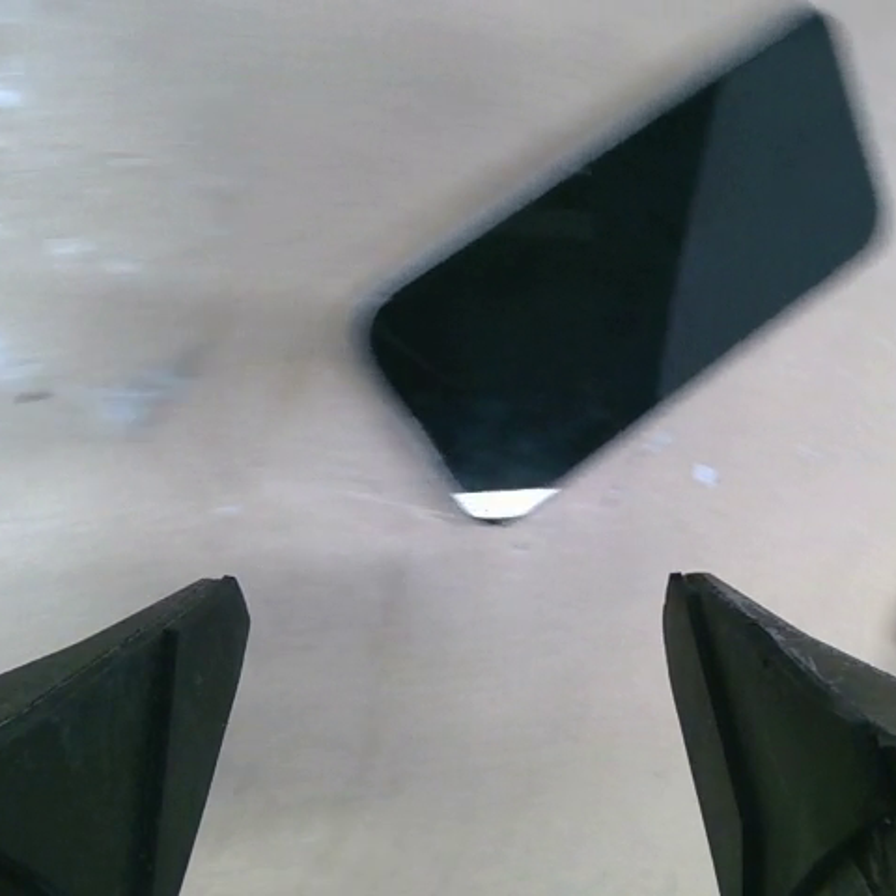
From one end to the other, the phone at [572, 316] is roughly 5.5 in.
